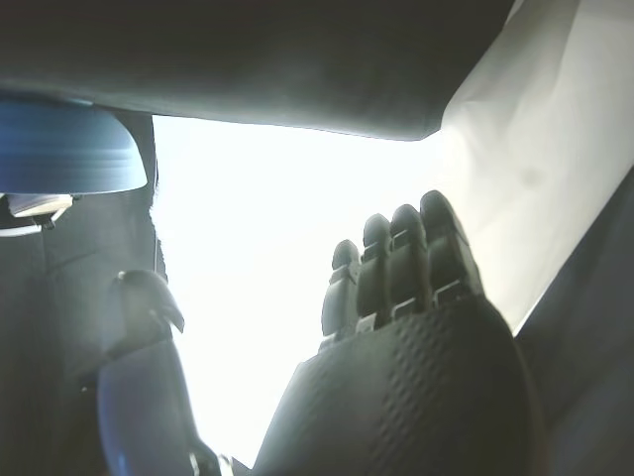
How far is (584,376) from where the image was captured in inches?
12.03

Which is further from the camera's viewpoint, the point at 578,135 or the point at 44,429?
the point at 44,429

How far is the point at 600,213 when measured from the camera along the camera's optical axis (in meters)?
0.260

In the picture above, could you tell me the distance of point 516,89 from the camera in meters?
0.244

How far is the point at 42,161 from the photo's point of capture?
21.7 cm

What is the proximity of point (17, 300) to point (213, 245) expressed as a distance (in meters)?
0.508

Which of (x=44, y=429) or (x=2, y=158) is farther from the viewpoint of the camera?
(x=44, y=429)

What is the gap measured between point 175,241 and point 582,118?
0.634 m

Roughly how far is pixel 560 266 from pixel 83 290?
3.072ft

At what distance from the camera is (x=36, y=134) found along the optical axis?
21.7cm

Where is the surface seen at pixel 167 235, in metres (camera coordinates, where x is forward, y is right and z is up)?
(0.607, -0.333, 0.011)

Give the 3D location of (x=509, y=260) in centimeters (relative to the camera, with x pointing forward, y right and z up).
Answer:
(29.9, 16.7, -1.8)

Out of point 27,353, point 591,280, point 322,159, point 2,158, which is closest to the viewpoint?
point 2,158

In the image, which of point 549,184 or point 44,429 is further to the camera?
point 44,429

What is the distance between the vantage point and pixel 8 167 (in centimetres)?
20.6

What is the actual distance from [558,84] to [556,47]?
0.027 metres

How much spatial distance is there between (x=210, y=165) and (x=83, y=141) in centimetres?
25.0

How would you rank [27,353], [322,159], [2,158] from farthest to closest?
[27,353], [322,159], [2,158]

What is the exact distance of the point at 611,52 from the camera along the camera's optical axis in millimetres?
214

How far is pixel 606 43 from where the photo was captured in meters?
0.213

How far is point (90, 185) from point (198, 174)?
276 millimetres

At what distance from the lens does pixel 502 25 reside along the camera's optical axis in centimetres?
22.8

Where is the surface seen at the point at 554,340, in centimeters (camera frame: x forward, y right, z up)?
(32.1, 23.0, -10.5)
